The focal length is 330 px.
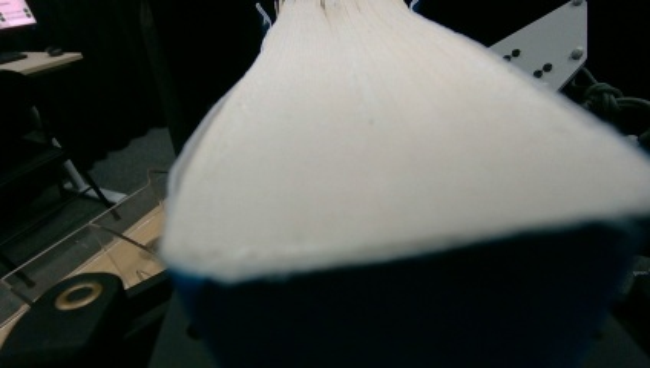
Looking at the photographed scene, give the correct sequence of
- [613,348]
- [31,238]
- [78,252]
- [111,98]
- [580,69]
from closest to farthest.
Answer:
1. [613,348]
2. [580,69]
3. [78,252]
4. [31,238]
5. [111,98]

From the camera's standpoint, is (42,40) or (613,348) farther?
(42,40)

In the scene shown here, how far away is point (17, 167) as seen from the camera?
129.6 centimetres

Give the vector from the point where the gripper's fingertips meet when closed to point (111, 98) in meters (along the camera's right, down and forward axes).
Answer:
(-1.399, -0.553, 2.046)

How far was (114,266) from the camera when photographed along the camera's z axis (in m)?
0.347

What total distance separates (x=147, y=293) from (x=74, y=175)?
216.2 cm

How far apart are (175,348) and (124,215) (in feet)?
1.177

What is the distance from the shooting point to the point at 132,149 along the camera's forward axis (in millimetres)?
2262

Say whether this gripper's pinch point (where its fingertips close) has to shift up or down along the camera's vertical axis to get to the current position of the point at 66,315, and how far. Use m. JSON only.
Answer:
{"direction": "down", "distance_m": 0.029}

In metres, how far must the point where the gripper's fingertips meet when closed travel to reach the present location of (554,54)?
0.177

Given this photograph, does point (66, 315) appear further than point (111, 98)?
No

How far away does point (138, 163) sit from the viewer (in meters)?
2.089

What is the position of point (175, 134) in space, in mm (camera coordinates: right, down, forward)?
(-678, -228, 1506)

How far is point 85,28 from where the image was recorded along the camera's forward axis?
6.406 ft

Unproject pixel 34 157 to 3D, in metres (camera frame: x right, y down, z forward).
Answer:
(-1.197, -0.112, 1.360)

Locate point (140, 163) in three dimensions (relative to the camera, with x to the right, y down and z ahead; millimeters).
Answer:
(-1164, -133, 2088)

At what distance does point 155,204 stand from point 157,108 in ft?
7.577

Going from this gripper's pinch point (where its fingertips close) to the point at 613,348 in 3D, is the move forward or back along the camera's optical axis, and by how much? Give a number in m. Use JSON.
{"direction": "back", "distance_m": 0.054}

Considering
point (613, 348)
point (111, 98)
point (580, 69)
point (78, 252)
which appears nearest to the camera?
point (613, 348)

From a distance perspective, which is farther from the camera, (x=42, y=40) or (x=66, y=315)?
(x=42, y=40)

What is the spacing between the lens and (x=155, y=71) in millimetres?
1342

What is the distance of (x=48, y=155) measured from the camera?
53.78 inches

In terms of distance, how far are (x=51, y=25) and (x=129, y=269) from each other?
7.038 feet

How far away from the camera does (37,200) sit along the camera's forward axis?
1.813 m

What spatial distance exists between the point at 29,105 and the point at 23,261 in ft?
2.177

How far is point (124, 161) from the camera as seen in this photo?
212.0 cm

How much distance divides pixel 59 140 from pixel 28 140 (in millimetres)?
109
